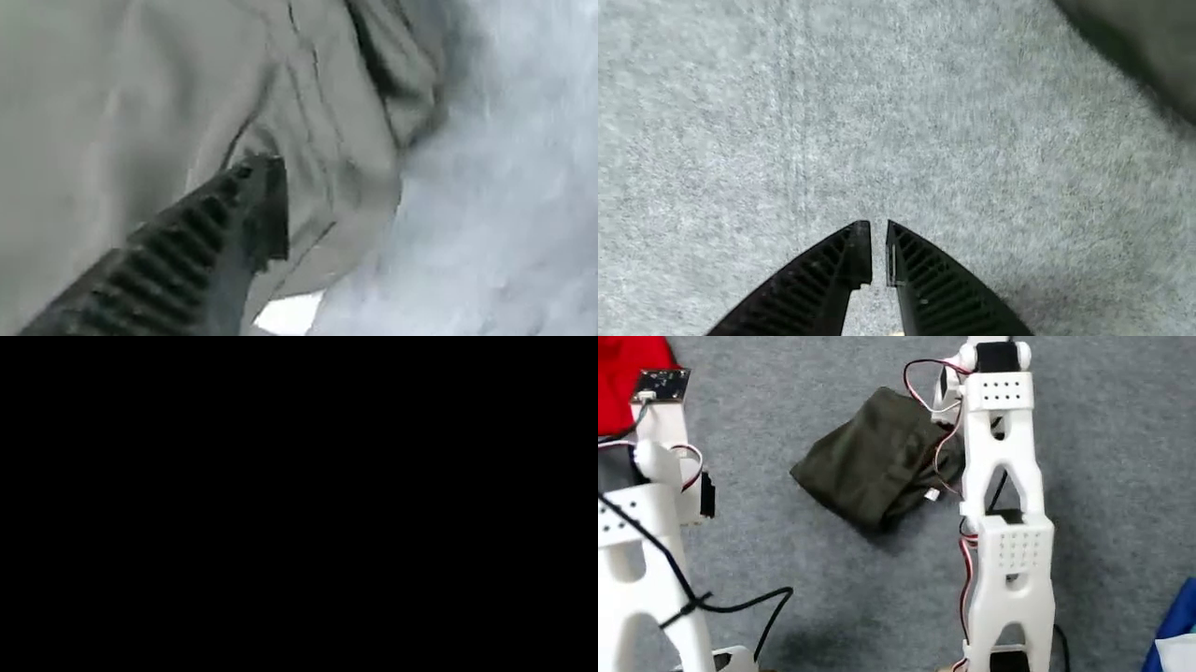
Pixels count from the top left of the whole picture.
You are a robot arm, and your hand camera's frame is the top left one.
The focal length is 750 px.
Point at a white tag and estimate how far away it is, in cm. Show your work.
Position in the image: (292, 318)
Edges: (269, 302), (313, 319)
Span in the image = √((313 - 269)² + (319 - 302)²) = 47 px
True span ≈ 1.3 cm
Distance = focal length × true span / span in the image = 750 × 1.3 / 47 = 20.7 cm
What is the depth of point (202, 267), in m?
0.104
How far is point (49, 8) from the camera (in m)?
0.189
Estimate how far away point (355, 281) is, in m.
0.205
